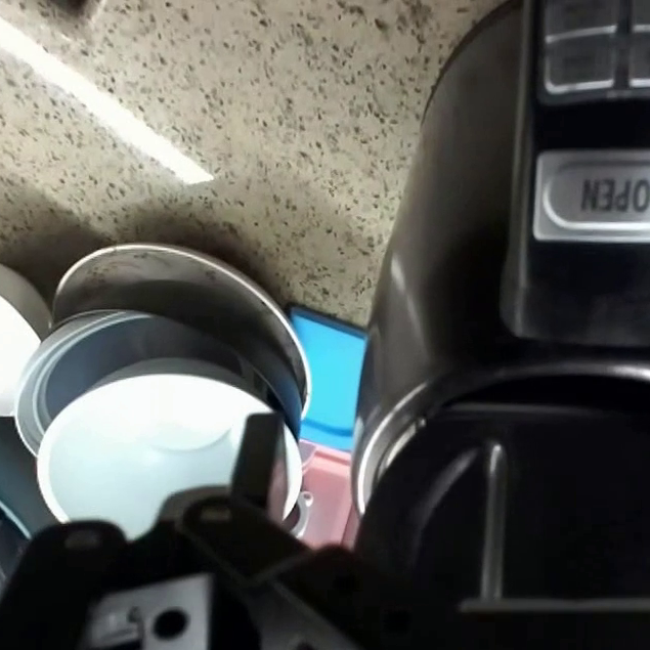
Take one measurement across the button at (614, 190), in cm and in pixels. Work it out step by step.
True span ≈ 1.8 cm
Opposite edges: (614, 242), (615, 151)
Span in pixels = √((615 − 614)² + (242 − 151)²) = 91 px
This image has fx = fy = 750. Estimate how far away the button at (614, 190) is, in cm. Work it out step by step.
Depth = focal length × true span / span in pixels = 750 × 1.8 / 91 = 14.8 cm
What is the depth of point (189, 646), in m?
0.115
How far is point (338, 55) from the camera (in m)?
0.371
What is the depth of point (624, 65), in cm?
14.4
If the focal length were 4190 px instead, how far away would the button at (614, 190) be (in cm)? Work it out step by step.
Depth = focal length × true span / span in pixels = 4190 × 1.8 / 91 = 82.9 cm
